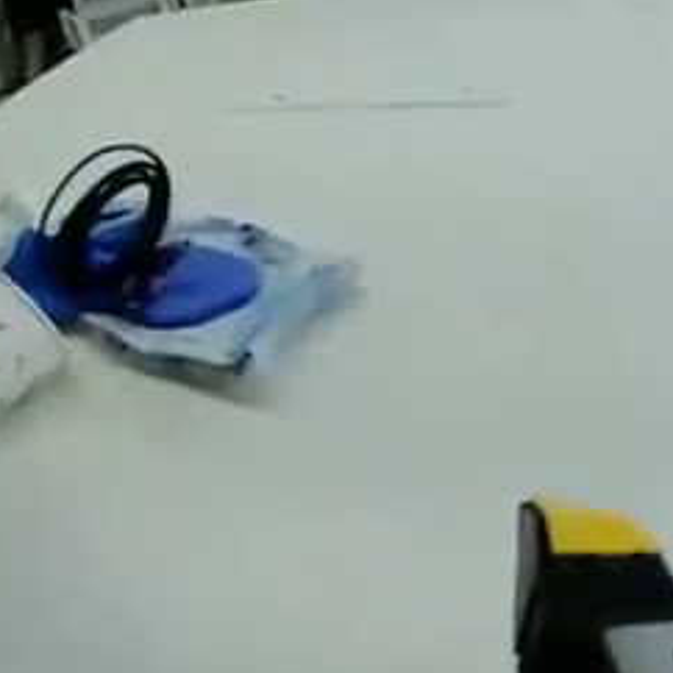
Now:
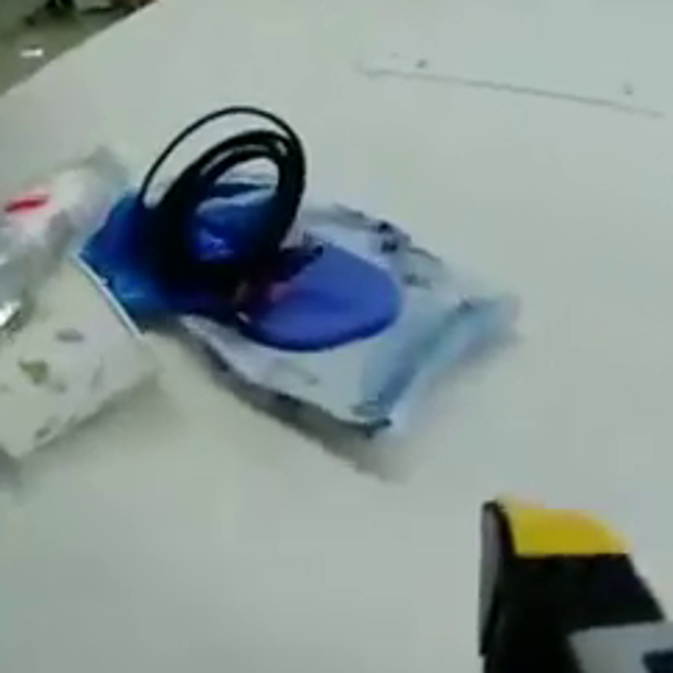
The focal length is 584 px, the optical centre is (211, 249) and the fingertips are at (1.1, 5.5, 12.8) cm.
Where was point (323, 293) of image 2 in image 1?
[196, 281]
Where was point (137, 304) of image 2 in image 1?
[48, 308]
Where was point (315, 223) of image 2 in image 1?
[189, 233]
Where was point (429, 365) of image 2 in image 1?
[283, 317]
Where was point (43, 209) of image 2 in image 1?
out of view
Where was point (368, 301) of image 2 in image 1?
[234, 282]
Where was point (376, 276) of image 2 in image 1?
[240, 263]
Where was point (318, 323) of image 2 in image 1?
[193, 303]
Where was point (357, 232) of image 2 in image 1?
[225, 234]
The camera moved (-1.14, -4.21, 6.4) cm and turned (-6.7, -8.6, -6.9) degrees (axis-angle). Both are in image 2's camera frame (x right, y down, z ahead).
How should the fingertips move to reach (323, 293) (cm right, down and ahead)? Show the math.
In image 1: (196, 281)
Lens distortion: small
With the camera's turn undone = (196, 281) rotated by (6.7, 8.6, 6.9) degrees = (284, 216)
Parallax in y = 216 - 293 = -77 px
Pixels from centre = 216 - 249 = -33 px
Depth = (focal length * move down - pixels from centre * move ahead) / parallax = (584 * (-4.21) - (-33) * 6.4) / (-77) = (-2458.64 - (-211.2)) / (-77) = -2247.44 / (-77) = 29.2 cm
Right of the camera = (x - centre x) * depth / focal length = (323 - 211) * 29.2 / 584 = 5.6 cm
Down from the camera = (y - centre y) * depth / focal length = (293 - 249) * 29.2 / 584 = 2.2 cm
Offset = (right, down, depth) - fingertips = (5.6, 2.2, 29.2) - (1.1, 5.5, 12.8) = (4.5, -3.3, 16.4) cm
If I closed now, would that point be between the fingertips? no
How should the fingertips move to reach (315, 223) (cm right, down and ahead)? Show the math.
In image 1: (189, 233)
Lens distortion: small
With the camera's turn undone = (189, 233) rotated by (6.7, 8.6, 6.9) degrees = (283, 167)
Parallax in y = 167 - 223 = -56 px
Pixels from centre = 167 - 249 = -82 px
Depth = (focal length * move down - pixels from centre * move ahead) / parallax = (584 * (-4.21) - (-82) * 6.4) / (-56) = (-2458.64 - (-524.8)) / (-56) = -1933.84 / (-56) = 34.5 cm
Right of the camera = (x - centre x) * depth / focal length = (315 - 211) * 34.5 / 584 = 6.1 cm
Down from the camera = (y - centre y) * depth / focal length = (223 - 249) * 34.5 / 584 = -1.5 cm
Offset = (right, down, depth) - fingertips = (6.1, -1.5, 34.5) - (1.1, 5.5, 12.8) = (5.0, -7.0, 21.7) cm
If I closed now, would that point be between the fingertips? no
